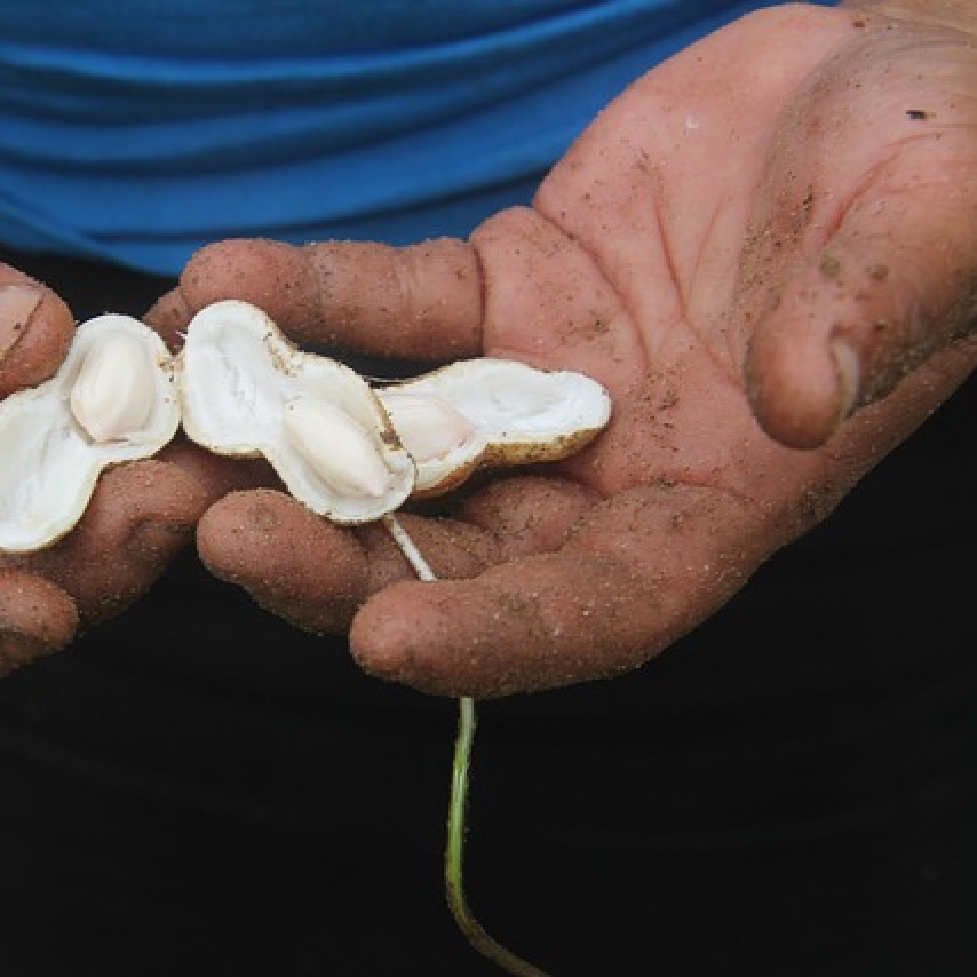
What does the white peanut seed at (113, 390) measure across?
12 millimeters
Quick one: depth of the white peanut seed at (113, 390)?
385 millimeters
